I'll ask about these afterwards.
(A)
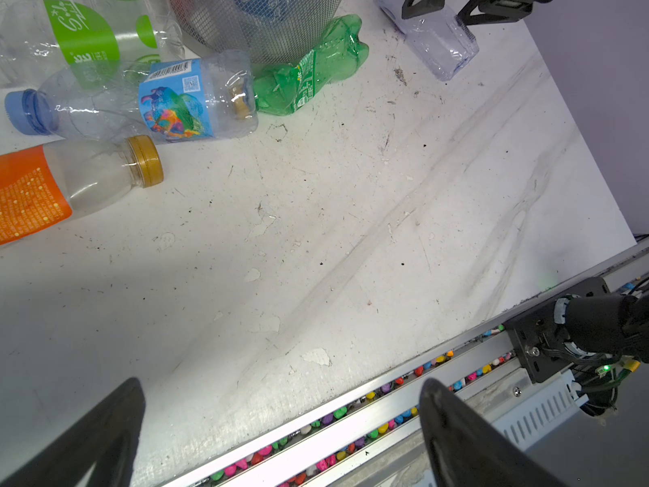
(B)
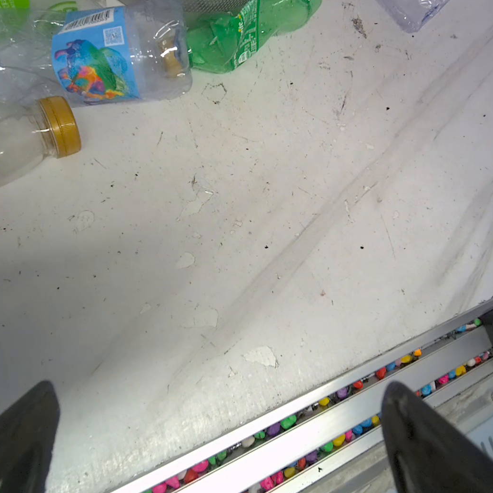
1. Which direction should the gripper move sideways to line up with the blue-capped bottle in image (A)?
left
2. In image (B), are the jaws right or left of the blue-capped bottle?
right
